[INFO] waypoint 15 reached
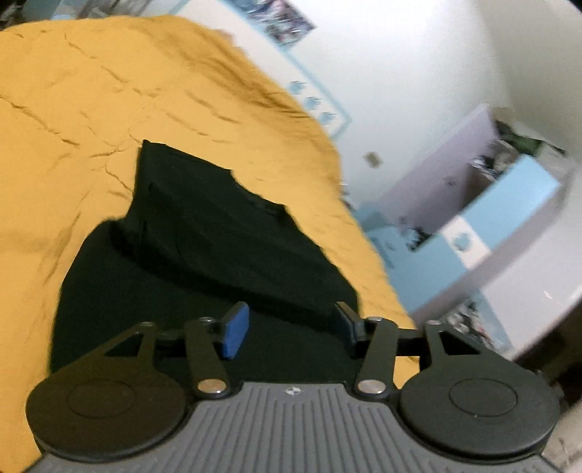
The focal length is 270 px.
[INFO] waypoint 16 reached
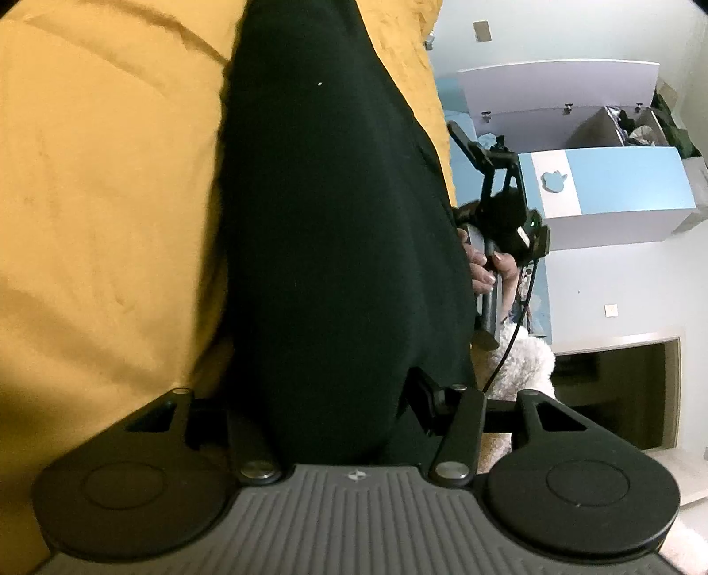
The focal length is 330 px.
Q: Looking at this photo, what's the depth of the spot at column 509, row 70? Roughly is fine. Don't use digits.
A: five feet
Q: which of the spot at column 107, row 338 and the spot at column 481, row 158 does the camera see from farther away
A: the spot at column 481, row 158
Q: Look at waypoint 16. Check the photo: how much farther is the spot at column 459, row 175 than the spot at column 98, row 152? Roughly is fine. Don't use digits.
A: five feet
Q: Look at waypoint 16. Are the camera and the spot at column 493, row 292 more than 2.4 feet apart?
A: no
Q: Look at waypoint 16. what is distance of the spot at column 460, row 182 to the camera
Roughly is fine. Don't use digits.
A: six feet
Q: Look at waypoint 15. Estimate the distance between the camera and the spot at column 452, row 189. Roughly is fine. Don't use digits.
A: seven feet
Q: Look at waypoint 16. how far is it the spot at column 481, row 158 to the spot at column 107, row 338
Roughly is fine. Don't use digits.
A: one foot
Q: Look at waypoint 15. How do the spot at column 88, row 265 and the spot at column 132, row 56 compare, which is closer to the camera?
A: the spot at column 88, row 265
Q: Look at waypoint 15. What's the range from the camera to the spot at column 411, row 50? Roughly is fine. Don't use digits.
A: five feet
